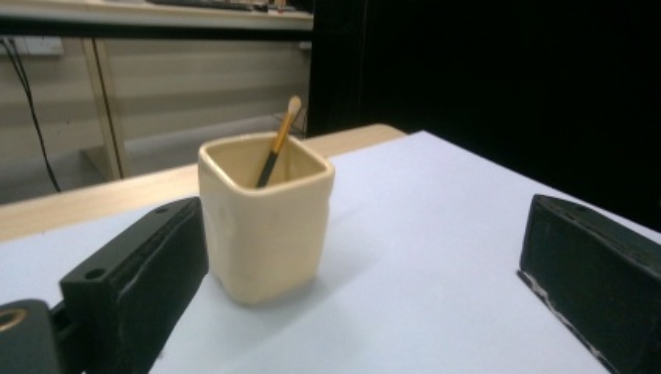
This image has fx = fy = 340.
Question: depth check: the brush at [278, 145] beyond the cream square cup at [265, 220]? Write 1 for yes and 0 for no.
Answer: 1

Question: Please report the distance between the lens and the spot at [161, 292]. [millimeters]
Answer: 64 mm

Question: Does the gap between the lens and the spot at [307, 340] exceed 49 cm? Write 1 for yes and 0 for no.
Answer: 0

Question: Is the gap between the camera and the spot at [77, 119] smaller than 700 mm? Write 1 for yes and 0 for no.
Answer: 0

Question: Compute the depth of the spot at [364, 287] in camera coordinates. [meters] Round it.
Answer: 0.30 m

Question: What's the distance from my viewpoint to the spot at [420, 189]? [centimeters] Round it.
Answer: 46 cm

